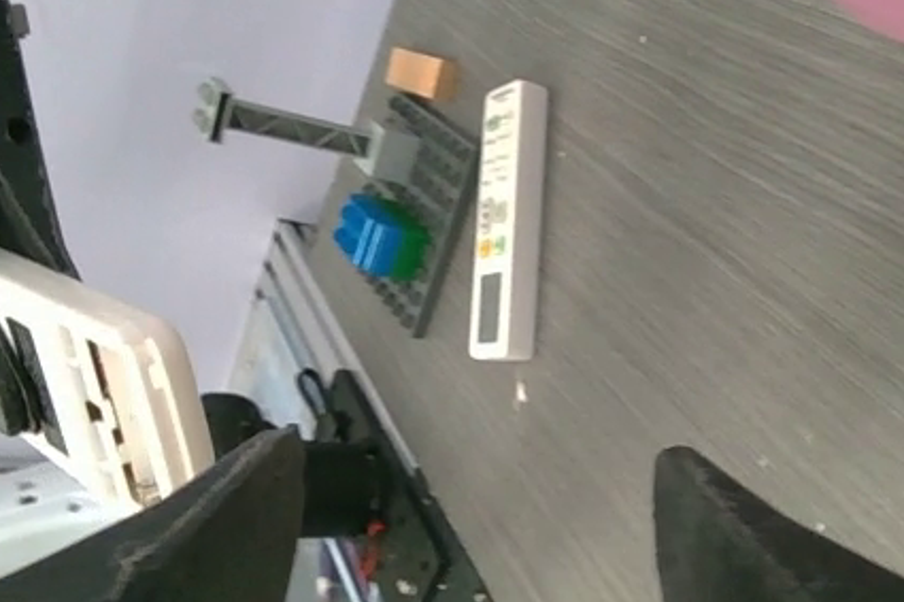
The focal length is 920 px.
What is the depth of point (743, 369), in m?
0.37
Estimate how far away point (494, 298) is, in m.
0.49
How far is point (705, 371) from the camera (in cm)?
38.3
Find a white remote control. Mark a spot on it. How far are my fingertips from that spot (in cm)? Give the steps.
Where the fingertips would meet: at (473, 456), depth ≈ 14.9 cm
White remote control: at (515, 120), depth ≈ 48.4 cm
Ahead = object depth - fingertip depth = 48.4 - 14.9 = 33.5 cm
Right of the fingertips ≈ 1.5 cm
Down from the fingertips ≈ -13.9 cm
Total distance = √(ahead² + right² + down²) = √(33.5² + 1.5² + (-13.9)²) = 36.3 cm
